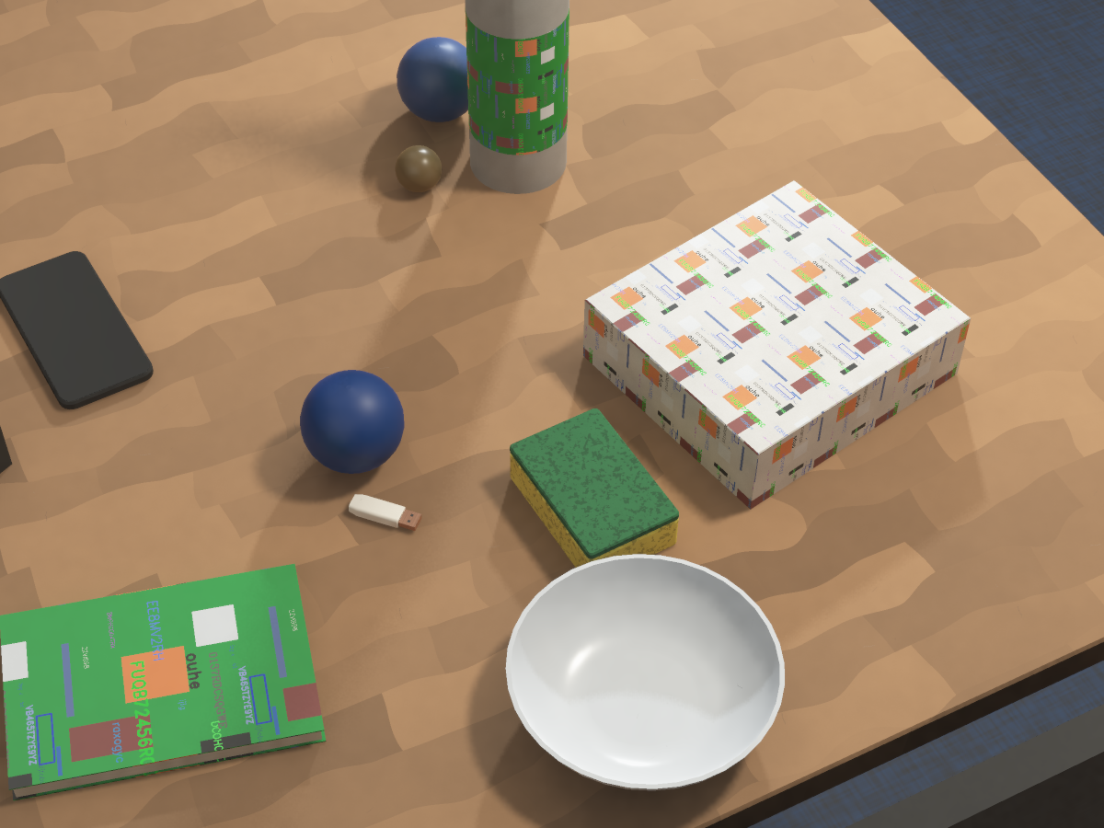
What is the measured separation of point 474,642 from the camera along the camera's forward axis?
1.243 metres

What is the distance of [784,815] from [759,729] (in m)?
0.995

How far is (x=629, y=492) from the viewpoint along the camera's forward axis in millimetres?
1281

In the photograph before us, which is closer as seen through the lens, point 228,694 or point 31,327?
point 228,694

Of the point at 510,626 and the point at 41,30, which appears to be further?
the point at 41,30

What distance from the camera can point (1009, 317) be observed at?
1.434 meters

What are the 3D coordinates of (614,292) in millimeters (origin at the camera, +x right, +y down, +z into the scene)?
(43, -85, 1366)

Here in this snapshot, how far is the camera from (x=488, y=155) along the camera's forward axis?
1497 millimetres

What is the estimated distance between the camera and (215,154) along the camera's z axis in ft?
5.067

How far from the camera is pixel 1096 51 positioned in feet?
9.789

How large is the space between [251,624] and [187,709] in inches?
2.81

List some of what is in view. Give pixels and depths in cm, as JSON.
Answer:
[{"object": "bowl", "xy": [645, 672], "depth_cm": 122.5}, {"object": "box", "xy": [773, 340], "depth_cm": 133.6}]

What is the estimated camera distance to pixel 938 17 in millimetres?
3034

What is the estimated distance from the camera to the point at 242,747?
3.877 feet

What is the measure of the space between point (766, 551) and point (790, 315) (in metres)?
0.172

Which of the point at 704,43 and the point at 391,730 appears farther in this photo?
the point at 704,43

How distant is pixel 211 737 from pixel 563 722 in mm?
213

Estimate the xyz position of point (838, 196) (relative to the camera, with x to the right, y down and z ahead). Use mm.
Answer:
(222, -169, 1518)
